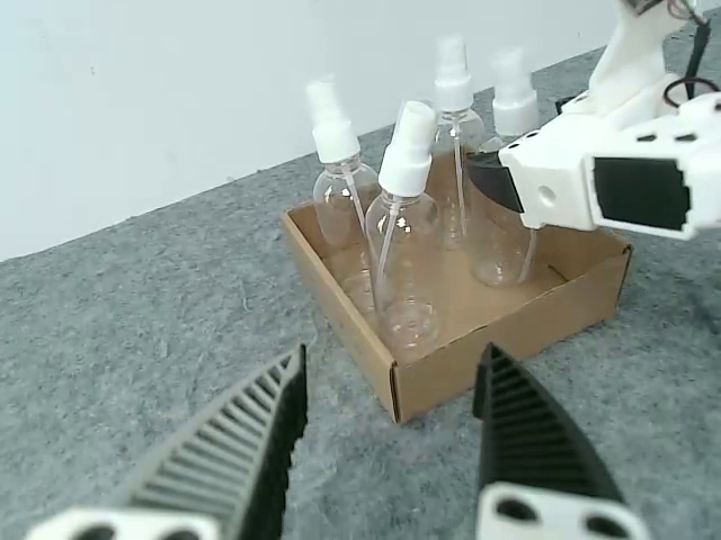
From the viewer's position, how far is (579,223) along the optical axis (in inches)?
7.82

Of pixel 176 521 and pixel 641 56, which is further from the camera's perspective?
pixel 641 56

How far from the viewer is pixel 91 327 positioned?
0.331m

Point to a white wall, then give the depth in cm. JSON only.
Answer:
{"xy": [169, 90], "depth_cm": 40.2}

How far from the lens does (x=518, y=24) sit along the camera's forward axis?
501mm

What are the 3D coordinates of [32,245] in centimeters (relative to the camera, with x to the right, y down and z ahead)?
(-26.3, -2.4, 40.9)

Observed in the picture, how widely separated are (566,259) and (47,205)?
384 mm

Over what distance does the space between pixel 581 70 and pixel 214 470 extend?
54.5 cm

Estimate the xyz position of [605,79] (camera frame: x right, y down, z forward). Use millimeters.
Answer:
(99, -79, 206)

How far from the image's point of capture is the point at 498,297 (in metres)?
0.297

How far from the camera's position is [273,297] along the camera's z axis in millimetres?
323

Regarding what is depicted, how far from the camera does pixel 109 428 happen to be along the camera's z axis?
10.79 inches

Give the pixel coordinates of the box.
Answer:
[497, 339]

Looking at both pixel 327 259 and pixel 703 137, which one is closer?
pixel 703 137

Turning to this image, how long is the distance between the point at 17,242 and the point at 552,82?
49.6 cm

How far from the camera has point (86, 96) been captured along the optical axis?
381mm

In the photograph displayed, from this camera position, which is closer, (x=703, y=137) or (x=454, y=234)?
(x=703, y=137)

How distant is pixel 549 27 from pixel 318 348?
42.7cm

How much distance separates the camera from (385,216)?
0.239 metres
